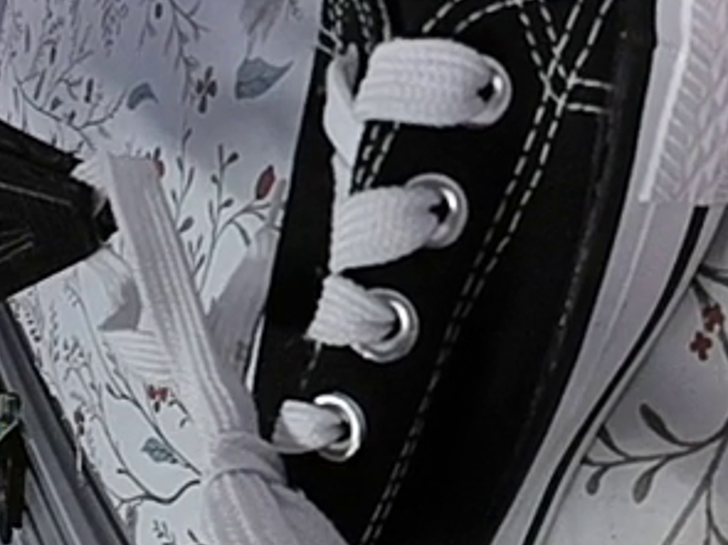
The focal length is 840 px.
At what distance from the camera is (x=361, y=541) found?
4.66 inches

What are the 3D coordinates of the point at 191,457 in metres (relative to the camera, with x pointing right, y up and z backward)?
(-0.056, -0.060, -0.265)

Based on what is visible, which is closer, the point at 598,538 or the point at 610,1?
the point at 610,1

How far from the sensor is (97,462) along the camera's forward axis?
1.105 ft

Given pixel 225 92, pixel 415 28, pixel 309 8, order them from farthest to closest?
pixel 225 92 > pixel 309 8 > pixel 415 28

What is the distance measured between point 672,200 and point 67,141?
0.345m

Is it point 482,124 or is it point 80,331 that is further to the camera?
point 80,331

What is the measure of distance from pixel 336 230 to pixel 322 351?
0.017 meters

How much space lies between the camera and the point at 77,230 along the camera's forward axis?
6.61 inches

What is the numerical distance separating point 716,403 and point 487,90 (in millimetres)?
60

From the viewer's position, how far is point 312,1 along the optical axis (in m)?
0.218

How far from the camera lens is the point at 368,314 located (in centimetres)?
11.0

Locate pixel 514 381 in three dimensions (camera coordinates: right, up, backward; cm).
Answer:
(2.1, -1.5, -11.5)

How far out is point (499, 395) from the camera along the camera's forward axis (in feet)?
0.383

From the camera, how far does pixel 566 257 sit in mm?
108

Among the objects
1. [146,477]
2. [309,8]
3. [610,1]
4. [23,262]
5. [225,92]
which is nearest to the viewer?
[610,1]

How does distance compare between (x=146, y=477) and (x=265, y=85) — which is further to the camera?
(x=146, y=477)

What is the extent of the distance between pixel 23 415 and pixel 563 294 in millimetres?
401

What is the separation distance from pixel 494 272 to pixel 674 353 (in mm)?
36

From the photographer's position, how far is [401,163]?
0.110m

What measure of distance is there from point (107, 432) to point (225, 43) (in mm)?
168

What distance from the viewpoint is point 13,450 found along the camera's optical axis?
0.439 m

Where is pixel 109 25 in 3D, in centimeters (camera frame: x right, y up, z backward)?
(-11.4, 10.9, -35.3)
